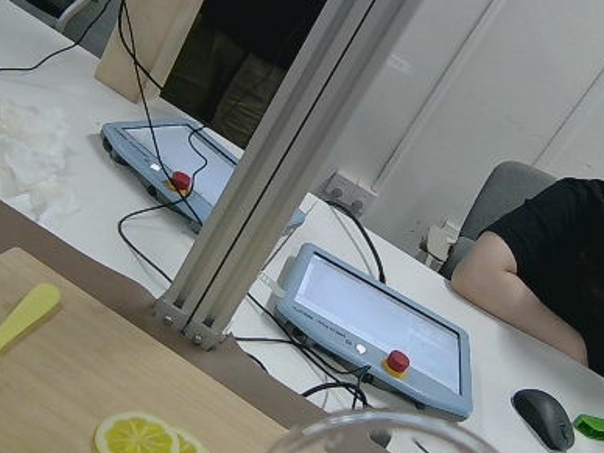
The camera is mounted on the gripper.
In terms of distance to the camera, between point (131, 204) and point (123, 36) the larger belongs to point (123, 36).
